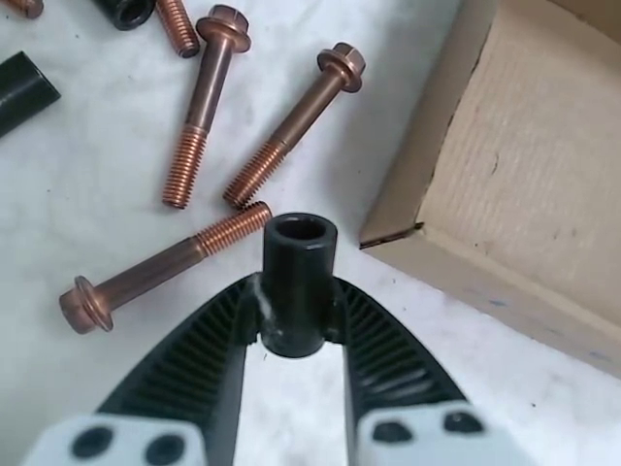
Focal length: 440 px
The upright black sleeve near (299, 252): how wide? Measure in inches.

0.9 inches wide.

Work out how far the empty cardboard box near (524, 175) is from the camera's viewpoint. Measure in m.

Estimated at 0.214 meters.

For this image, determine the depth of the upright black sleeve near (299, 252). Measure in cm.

Around 11.6 centimeters.

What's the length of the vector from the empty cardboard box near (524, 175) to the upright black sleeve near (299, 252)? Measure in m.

It's about 0.147 meters.

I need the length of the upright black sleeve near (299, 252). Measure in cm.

It comes to about 4.4 centimeters.

